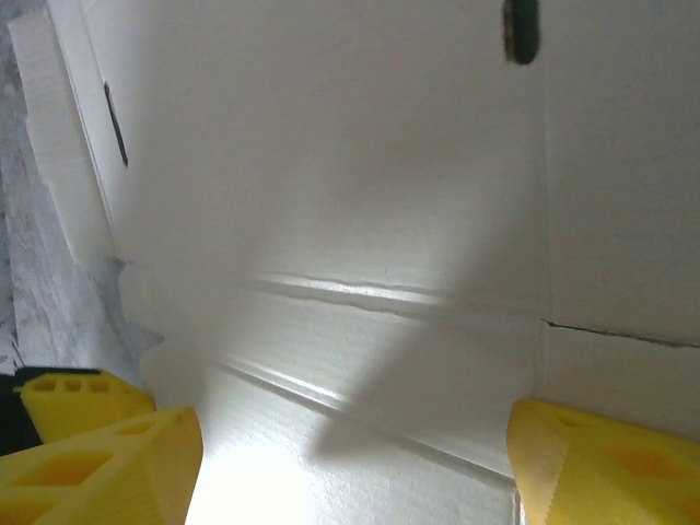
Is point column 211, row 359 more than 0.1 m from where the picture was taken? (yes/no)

yes

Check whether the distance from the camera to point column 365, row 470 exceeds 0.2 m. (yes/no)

no

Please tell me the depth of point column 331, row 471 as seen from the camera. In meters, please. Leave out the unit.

0.143

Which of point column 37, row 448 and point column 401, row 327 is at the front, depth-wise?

point column 37, row 448

